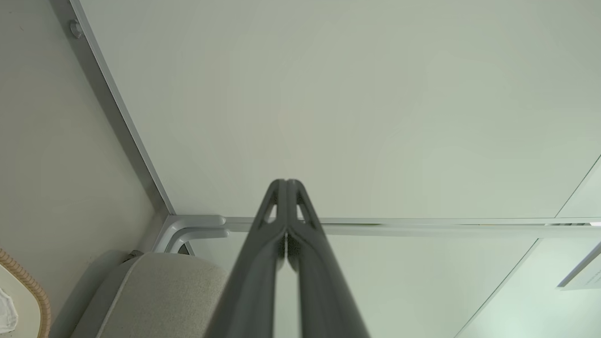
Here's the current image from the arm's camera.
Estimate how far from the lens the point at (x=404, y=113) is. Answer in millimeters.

Approx. 600 mm

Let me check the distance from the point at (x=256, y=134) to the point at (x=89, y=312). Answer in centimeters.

Approx. 53.6 cm

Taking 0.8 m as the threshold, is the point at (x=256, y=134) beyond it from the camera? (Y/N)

N

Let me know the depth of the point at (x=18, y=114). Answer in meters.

Approx. 0.422 m

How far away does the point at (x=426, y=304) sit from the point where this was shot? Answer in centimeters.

Approx. 105.8 cm

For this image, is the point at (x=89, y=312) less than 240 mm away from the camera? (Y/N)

N

